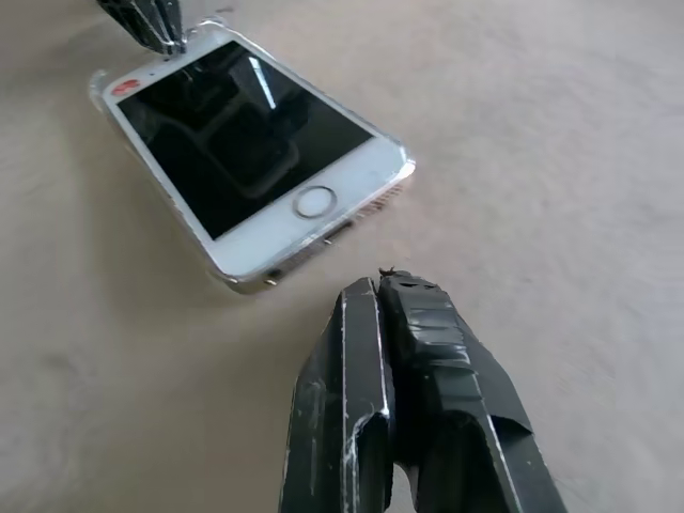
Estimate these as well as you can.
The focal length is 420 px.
I want to know how far the spot at pixel (x=437, y=332) is from the spot at pixel (x=20, y=359). (Unit: inches)
Answer:
Approximately 4.7 inches.
Distance of the spot at pixel (x=625, y=298) from the lens in inches?
Answer:
Approximately 4.0 inches.
Verify: the spot at pixel (x=552, y=47) has smaller depth from the camera than the spot at pixel (x=20, y=359).
Answer:
No.
Compute the depth of the spot at pixel (x=137, y=333) in camera coordinates. (Unit: inches)
Answer:
Approximately 4.6 inches.
dist the spot at pixel (x=552, y=47) to the spot at pixel (x=625, y=298) in inches?
Answer:
Approximately 4.1 inches.
How distant is the spot at pixel (x=483, y=42) from the spot at pixel (x=137, y=333) in inches?
Answer:
Approximately 6.3 inches.
Estimate the camera's range to the spot at pixel (x=667, y=126). (Unit: inches)
Answer:
Approximately 5.1 inches.
Range to the spot at pixel (x=483, y=42) in inches?
Answer:
Approximately 6.4 inches.
